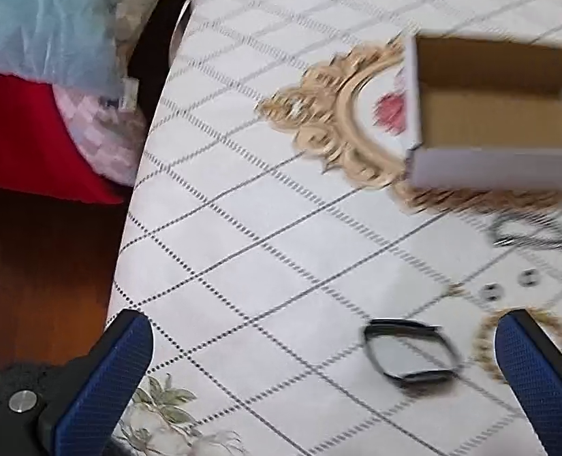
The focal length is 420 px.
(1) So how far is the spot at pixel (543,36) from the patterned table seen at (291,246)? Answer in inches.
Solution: Approx. 14.8 in
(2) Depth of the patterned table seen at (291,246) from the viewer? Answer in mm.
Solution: Approx. 349 mm
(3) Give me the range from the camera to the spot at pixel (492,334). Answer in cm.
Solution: Approx. 28.9 cm
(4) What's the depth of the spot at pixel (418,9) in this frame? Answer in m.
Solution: Approx. 0.421 m
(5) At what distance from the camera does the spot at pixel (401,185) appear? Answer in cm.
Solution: Approx. 34.9 cm
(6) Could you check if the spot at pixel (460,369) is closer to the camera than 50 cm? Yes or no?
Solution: Yes
